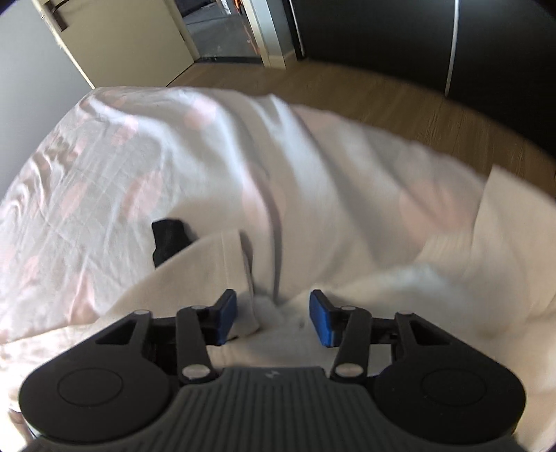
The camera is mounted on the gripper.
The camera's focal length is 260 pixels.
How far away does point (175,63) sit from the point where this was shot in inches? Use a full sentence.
In camera coordinates, point (175,63) has a depth of 58.3 inches.

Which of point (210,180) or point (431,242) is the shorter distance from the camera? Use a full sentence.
Between point (210,180) and point (431,242), the one that comes first in depth is point (431,242).

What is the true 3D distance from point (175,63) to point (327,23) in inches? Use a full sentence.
The Euclidean distance from point (175,63) to point (327,23) measures 45.1 inches.

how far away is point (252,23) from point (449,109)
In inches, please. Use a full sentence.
Between point (449,109) and point (252,23), the distance is 42.4 inches.

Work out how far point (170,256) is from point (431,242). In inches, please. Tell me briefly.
Straight-line distance, point (170,256) to point (431,242): 8.5 inches.

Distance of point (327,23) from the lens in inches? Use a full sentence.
The z-distance from the camera to point (327,23) is 35.3 inches.

